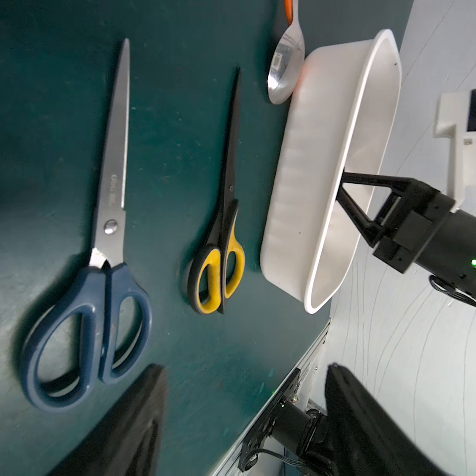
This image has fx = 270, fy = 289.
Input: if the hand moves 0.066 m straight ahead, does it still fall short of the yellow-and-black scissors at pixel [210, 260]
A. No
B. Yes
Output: B. Yes
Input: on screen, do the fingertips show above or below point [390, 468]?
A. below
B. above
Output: B. above
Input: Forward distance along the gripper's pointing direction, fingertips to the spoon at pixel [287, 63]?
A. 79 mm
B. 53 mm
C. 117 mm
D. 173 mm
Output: D. 173 mm
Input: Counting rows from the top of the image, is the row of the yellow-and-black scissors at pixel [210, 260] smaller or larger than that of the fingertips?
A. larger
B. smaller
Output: B. smaller
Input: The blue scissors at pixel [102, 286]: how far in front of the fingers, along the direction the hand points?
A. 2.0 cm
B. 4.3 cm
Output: B. 4.3 cm
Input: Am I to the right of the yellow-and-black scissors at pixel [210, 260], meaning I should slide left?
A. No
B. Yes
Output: B. Yes
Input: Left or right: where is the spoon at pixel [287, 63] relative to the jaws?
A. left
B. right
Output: B. right
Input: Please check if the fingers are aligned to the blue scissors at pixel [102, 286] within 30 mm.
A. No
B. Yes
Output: A. No
